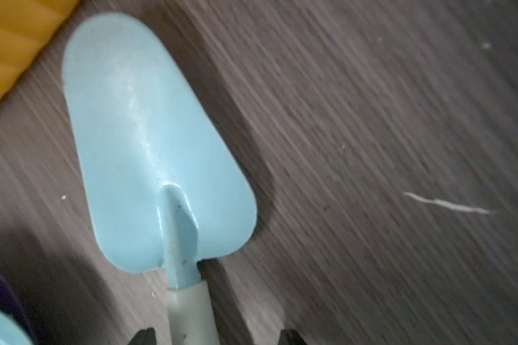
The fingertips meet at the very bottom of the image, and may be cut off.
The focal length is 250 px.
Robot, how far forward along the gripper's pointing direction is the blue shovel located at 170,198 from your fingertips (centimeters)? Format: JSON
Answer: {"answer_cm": 2.3}
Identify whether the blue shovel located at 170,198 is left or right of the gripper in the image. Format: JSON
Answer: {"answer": "left"}
